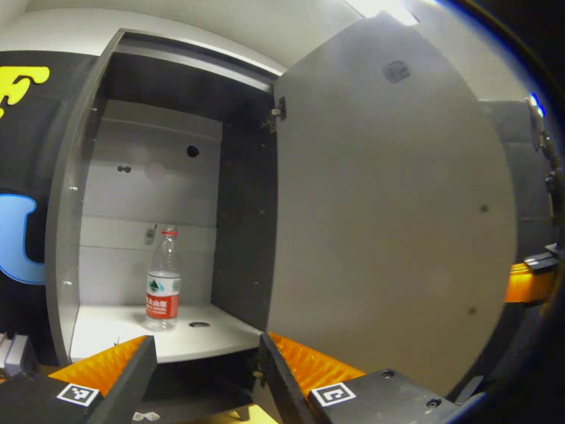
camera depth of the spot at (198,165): 63 centimetres.
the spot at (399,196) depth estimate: 28 centimetres.
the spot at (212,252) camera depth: 63 centimetres.
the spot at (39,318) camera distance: 35 centimetres.
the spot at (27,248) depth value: 37 centimetres.
